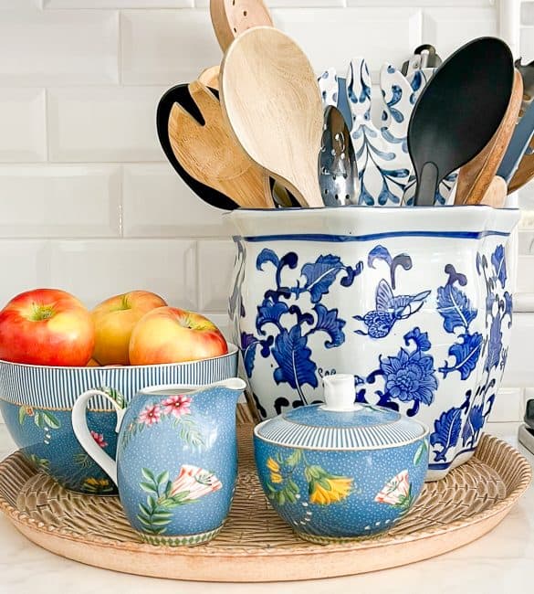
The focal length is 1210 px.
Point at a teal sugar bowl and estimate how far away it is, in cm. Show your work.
Location: (341, 465)
Edges: (257, 465), (427, 465)
Size in pixels = 427 - 257 = 170 px
Physical size ≈ 10.2 cm
Distance = focal length * physical size / size in pixels = 1210 * 10.2 / 170 = 72.6 cm
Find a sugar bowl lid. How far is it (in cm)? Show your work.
Location: (341, 423)
Edges: (257, 425), (427, 429)
Size in pixels = sqrt((427 - 257)^2 + (429 - 425)^2) = 170 px
Physical size ≈ 10.4 cm
Distance = focal length * physical size / size in pixels = 1210 * 10.4 / 170 = 74.0 cm
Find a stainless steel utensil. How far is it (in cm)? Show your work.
Location: (337, 162)
Edges: (331, 105), (340, 206)
Size in pixels = sqrt((340 - 331)^2 + (206 - 105)^2) = 101 px
Physical size ≈ 7.6 cm
Distance = focal length * physical size / size in pixels = 1210 * 7.6 / 101 = 91.0 cm
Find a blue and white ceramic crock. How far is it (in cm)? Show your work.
Location: (379, 312)
Edges: (234, 277), (507, 343)
Size in pixels = sqrt((507 - 234)^2 + (343 - 277)^2) = 281 px
Physical size ≈ 19.3 cm
Distance = focal length * physical size / size in pixels = 1210 * 19.3 / 281 = 83.1 cm
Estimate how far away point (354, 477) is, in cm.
72.2
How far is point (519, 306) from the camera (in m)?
1.12
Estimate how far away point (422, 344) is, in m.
0.82
